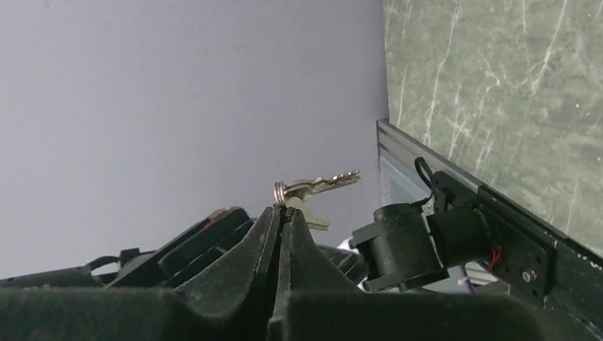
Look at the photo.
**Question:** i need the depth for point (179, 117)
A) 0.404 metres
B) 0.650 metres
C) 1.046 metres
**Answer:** B

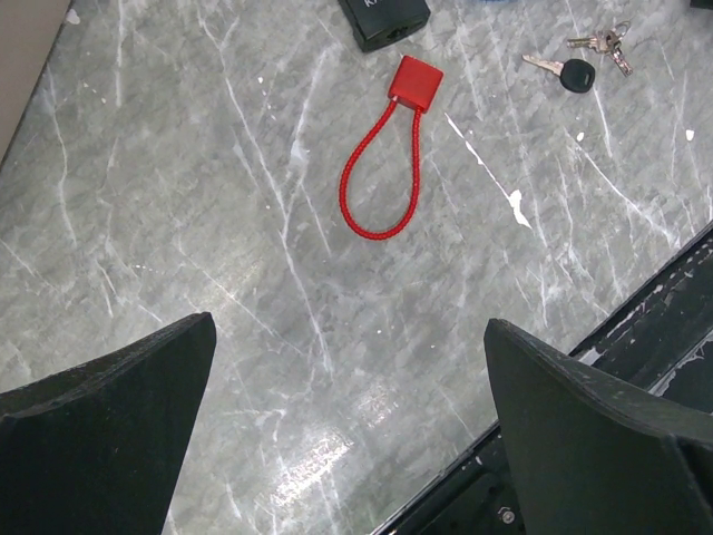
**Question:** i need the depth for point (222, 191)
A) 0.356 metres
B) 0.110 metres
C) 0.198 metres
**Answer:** A

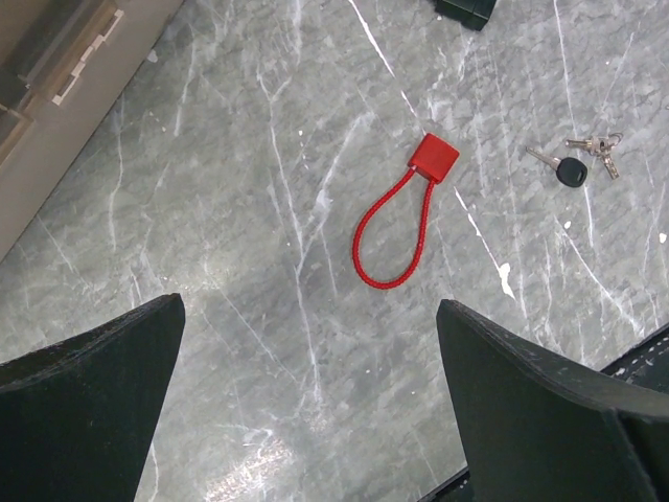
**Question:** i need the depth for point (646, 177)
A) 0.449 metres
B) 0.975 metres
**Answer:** A

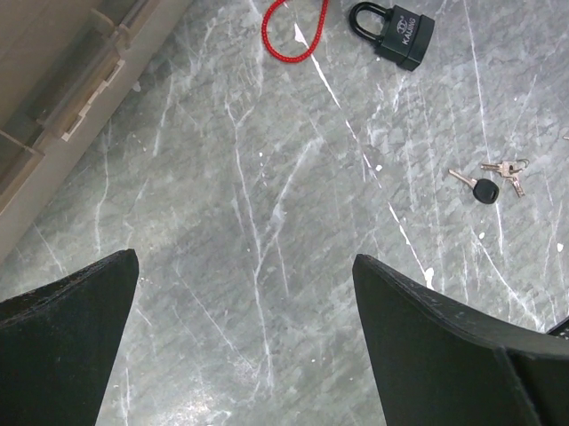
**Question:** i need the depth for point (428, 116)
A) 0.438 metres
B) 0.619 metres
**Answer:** A

